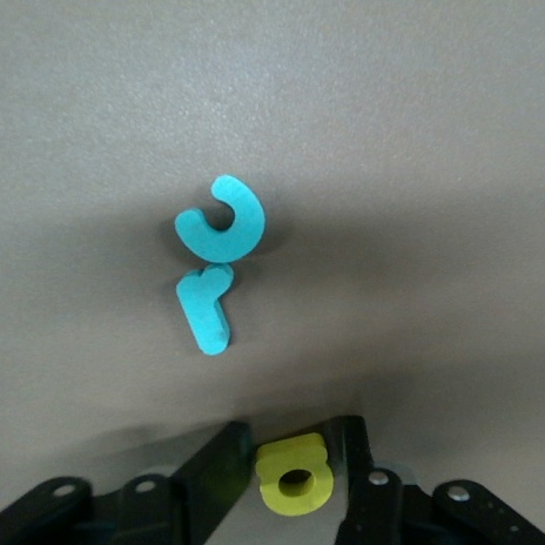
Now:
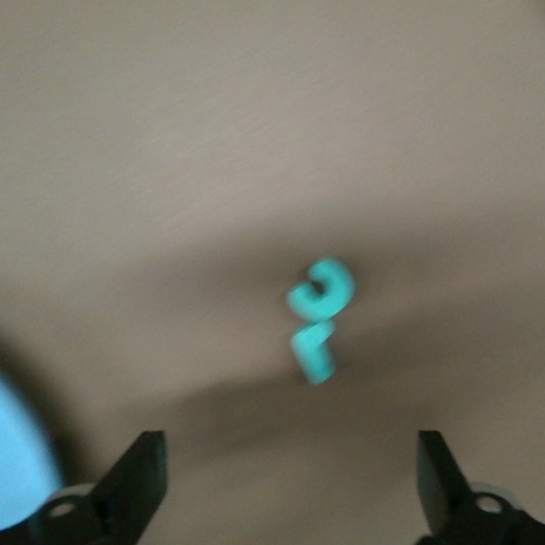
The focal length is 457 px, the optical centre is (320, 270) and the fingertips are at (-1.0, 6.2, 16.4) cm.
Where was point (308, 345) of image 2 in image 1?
[201, 296]
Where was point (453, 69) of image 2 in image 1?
out of view
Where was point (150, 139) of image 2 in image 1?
out of view
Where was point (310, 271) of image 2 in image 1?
[212, 186]
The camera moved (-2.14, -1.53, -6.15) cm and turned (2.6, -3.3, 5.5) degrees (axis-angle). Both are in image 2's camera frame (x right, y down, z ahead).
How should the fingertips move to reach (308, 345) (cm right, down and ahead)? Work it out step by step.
In image 1: (201, 296)
Lens distortion: small
With the camera's turn undone = (201, 296) rotated by (-2.6, 3.3, -5.5) degrees = (232, 326)
Shift in x = 232 - 308 = -76 px
Pixels from centre = 232 - 320 = -88 px
Depth = (focal length * move right - pixels from centre * move ahead) / shift = (457 * (-2.14) - (-88) * (-6.15)) / (-76) = (-977.98 - 541.2) / (-76) = -1519.18 / (-76) = 20.0 cm
Right of the camera = (x - centre x) * depth / focal length = (308 - 320) * 20.0 / 457 = -0.5 cm
Down from the camera = (y - centre y) * depth / focal length = (345 - 270) * 20.0 / 457 = 3.3 cm
From the fingertips = (right, down, depth) - fingertips = (-0.5, 3.3, 20.0) - (-1.0, 6.2, 16.4) = (0.5, -2.9, 3.6) cm
Between the fingers? no
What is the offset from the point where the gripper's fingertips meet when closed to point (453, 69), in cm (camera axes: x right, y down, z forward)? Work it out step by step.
In image 1: out of view, so can't triangulate
Estimated depth: about 19.1 cm
Right of the camera = (x - centre x) * depth / focal length = (453 - 320) * 19.1 / 457 = 5.6 cm
Down from the camera = (y - centre y) * depth / focal length = (69 - 270) * 19.1 / 457 = -8.4 cm
From the fingertips = (right, down, depth) - fingertips = (5.6, -8.4, 19.1) - (-1.0, 6.2, 16.4) = (6.6, -14.6, 2.7) cm
Between the fingers? no
